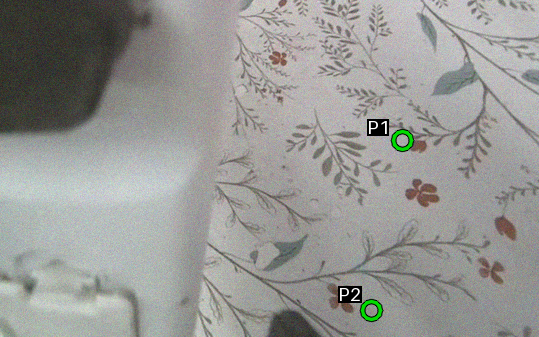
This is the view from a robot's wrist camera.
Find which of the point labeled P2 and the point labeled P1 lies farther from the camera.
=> The point labeled P1 is further away.
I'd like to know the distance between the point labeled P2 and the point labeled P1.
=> They're about 0.106 m apart.
